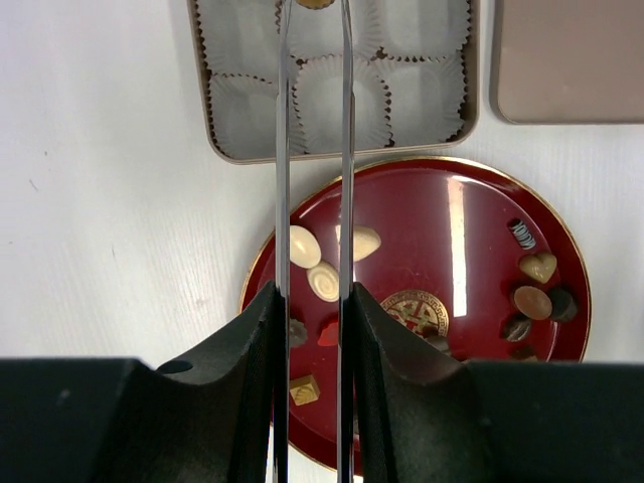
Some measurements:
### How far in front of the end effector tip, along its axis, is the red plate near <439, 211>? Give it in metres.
0.151m from the fingertips.

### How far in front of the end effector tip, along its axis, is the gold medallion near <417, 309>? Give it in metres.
0.098m from the fingertips.

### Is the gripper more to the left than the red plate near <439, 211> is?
yes

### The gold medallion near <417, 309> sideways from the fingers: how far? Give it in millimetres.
88mm right, more or less.

